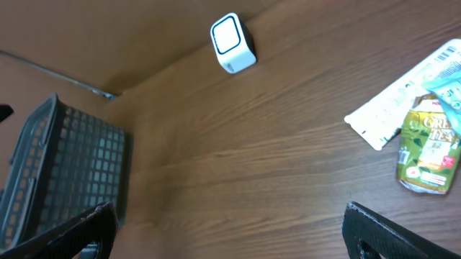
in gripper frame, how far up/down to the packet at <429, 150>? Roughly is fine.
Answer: down 3 in
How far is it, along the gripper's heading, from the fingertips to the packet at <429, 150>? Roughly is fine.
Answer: about 8 in
